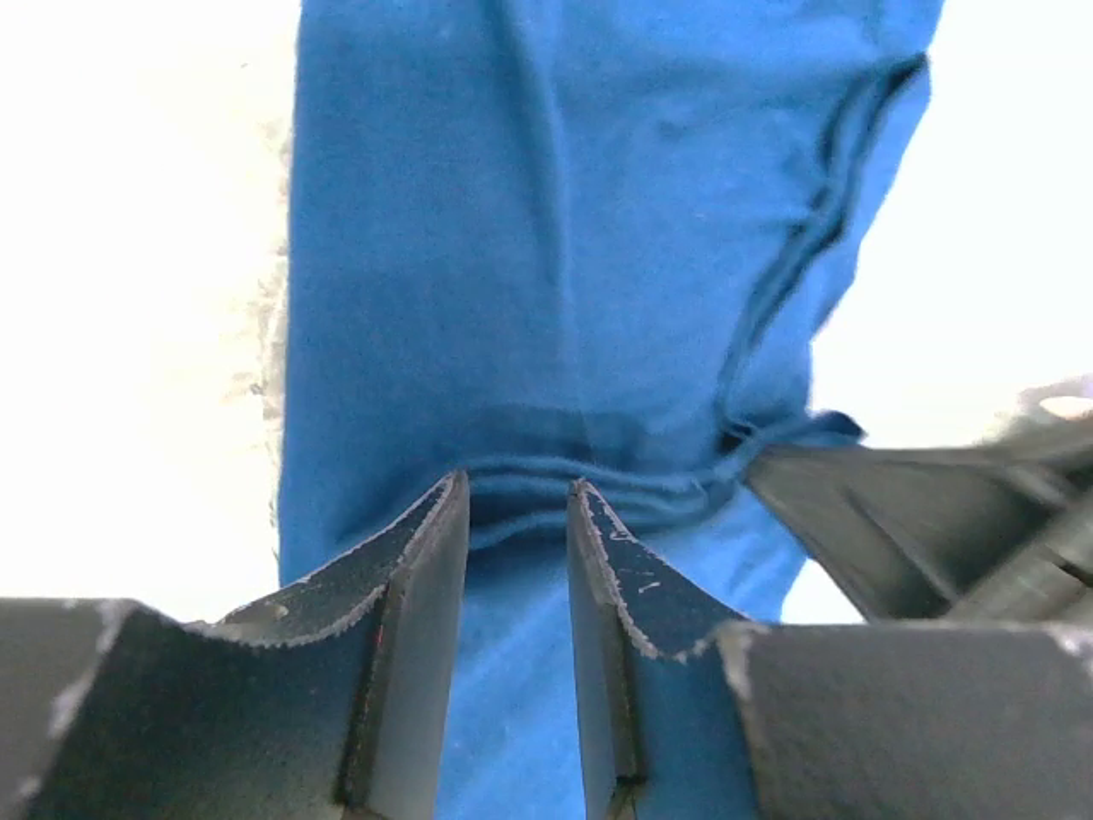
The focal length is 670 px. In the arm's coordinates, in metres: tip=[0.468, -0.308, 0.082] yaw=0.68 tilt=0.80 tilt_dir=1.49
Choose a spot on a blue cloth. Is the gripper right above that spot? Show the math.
Blue cloth: at (583, 217)
Going straight down, the gripper lands at: (424, 430)
Offset right in the image ≈ 0.054 m
Offset up in the image ≈ 0.055 m
Image right, in the arm's axes = (cos(yaw), sin(yaw)) = (cos(0.68), sin(0.68)) = (0.778, 0.629)
Image up, in the arm's axes = (-sin(yaw), cos(yaw)) = (-0.629, 0.778)
Move = offset right * image right + offset up * image up = 0.054 * (0.778, 0.629) + 0.055 * (-0.629, 0.778) = (0.007, 0.077) m
Target = tip + move = (0.468, -0.308) + (0.007, 0.077) = (0.475, -0.231) m
Distance to move = sqrt(0.007^2 + 0.077^2) = 0.077 m
Lined up (within 0.02 m)? 0.077 >= 0.02, so no
